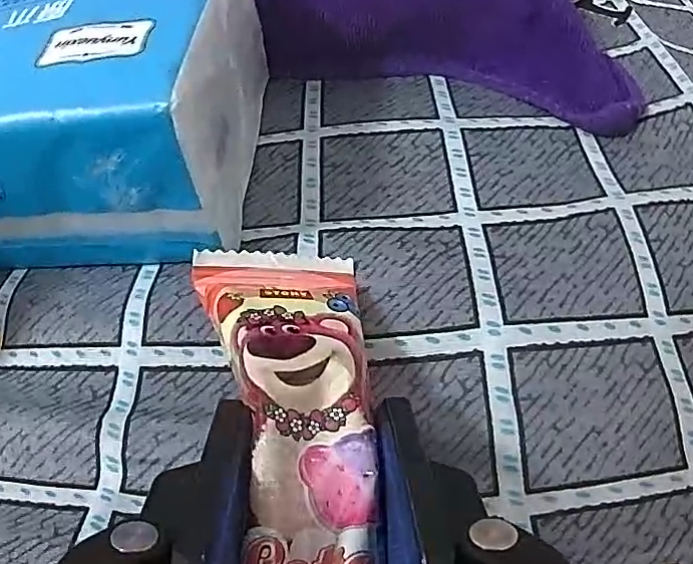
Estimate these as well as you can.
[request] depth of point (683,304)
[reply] Estimated at 13.6 centimeters.
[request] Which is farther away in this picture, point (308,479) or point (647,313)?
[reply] I think point (647,313).
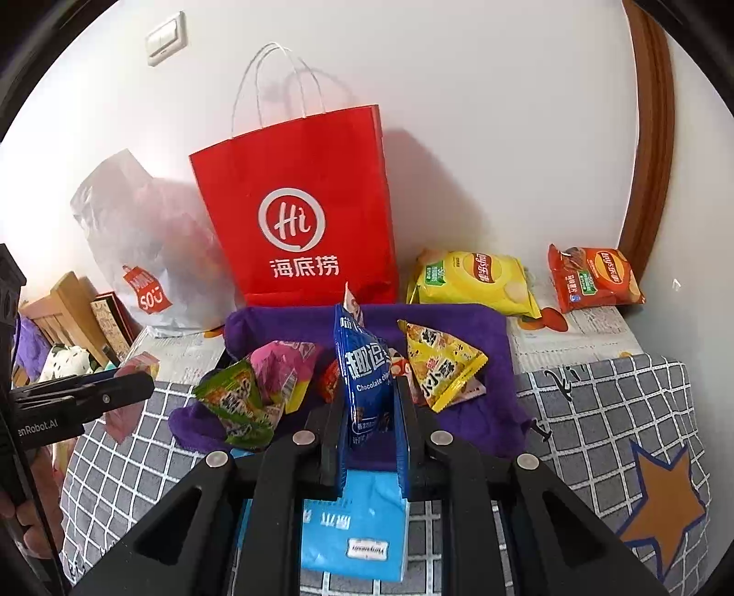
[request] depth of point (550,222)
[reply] Estimated at 38.9 centimeters.
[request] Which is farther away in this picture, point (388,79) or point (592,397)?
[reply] I think point (388,79).
